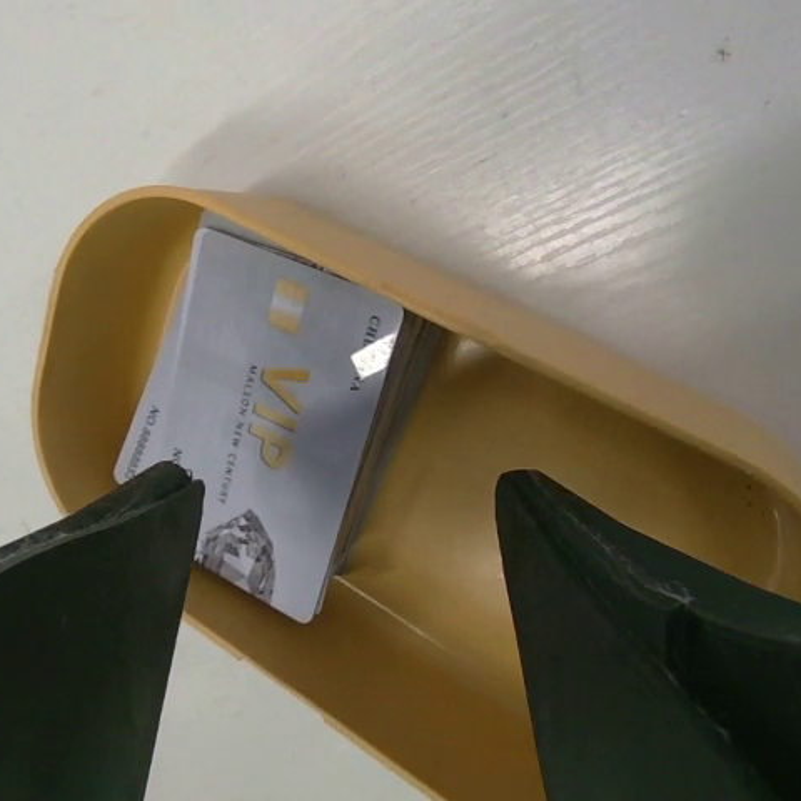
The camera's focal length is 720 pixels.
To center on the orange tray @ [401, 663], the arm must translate right.
